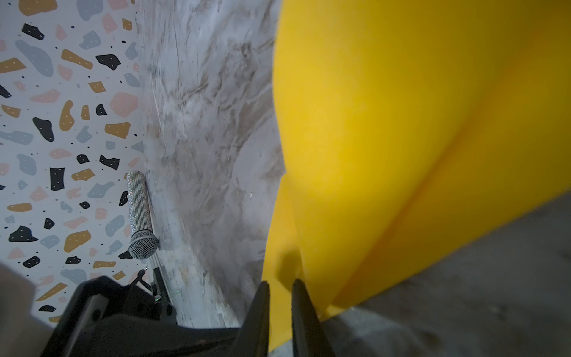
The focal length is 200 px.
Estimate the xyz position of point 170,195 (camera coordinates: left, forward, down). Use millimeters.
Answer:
(167, 302, 26)

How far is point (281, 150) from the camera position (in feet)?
0.326

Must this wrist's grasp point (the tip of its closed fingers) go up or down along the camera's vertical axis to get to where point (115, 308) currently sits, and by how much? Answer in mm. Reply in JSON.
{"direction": "down", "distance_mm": 29}

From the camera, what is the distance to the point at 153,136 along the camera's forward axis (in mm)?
379

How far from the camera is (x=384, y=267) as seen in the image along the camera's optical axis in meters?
0.064

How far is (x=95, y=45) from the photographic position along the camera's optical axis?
46.0 cm

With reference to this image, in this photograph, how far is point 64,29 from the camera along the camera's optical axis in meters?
0.426

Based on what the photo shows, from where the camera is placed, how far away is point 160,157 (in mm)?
343

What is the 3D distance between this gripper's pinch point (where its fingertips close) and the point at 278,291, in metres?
0.014

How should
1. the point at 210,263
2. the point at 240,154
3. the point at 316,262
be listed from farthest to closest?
the point at 210,263 → the point at 240,154 → the point at 316,262

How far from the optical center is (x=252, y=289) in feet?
0.431

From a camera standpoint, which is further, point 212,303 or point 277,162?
point 212,303

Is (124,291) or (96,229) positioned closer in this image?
(124,291)

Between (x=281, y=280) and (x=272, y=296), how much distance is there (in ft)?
0.045

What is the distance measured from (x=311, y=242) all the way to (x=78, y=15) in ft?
2.203

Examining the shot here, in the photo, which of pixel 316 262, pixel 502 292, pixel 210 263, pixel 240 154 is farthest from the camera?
pixel 210 263

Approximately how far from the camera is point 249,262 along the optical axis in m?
0.132

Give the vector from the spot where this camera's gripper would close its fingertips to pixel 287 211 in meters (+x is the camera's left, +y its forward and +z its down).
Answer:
(-0.004, 0.004, -0.034)

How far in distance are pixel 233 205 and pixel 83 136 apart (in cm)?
57.0

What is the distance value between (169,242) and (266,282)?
1.016 feet

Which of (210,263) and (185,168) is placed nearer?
(210,263)

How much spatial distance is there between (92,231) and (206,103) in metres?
0.613

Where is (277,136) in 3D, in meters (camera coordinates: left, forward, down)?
(0.002, 0.101, -0.019)

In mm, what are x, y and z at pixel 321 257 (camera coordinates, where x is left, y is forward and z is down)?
(-16, 80, 30)

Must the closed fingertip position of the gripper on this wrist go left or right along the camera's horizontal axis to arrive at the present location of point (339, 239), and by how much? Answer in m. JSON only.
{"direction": "right", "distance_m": 0.022}

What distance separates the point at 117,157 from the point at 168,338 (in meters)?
0.590

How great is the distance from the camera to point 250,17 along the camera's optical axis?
4.38 inches
